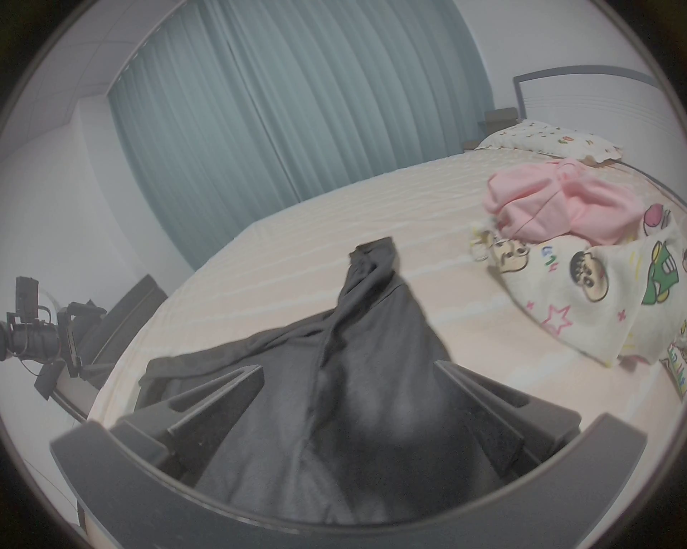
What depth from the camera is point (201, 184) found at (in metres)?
1.32

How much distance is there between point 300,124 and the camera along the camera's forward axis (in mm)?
1069

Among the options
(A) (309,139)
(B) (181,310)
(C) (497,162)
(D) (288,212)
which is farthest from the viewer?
(A) (309,139)

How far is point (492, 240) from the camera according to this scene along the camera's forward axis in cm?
16.1

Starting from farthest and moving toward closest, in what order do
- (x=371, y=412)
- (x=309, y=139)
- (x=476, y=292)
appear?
(x=309, y=139)
(x=476, y=292)
(x=371, y=412)

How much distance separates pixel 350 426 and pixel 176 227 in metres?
2.44

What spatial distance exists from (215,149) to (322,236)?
1539 mm

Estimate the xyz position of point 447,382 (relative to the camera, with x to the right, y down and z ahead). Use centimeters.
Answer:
(4.8, 5.0, 7.1)

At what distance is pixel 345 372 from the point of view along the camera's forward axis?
147mm

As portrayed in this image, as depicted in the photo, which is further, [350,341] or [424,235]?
[424,235]

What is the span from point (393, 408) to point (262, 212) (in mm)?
1674

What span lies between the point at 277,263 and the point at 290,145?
1209 millimetres

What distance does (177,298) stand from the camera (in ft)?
1.78

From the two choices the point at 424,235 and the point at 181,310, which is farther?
the point at 181,310

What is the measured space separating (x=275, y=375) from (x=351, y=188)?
0.89 metres

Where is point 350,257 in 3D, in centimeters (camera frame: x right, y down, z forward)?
(1.2, -2.8, 29.4)

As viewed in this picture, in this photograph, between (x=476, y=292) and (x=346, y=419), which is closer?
(x=346, y=419)

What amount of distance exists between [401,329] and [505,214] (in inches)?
6.34

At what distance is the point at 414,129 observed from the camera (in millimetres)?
1054

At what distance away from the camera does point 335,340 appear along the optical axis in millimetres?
172

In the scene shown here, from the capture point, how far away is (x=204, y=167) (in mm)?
1231

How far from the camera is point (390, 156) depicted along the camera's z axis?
118.1 centimetres

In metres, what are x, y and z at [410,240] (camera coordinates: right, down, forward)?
(0.108, -0.055, 0.283)
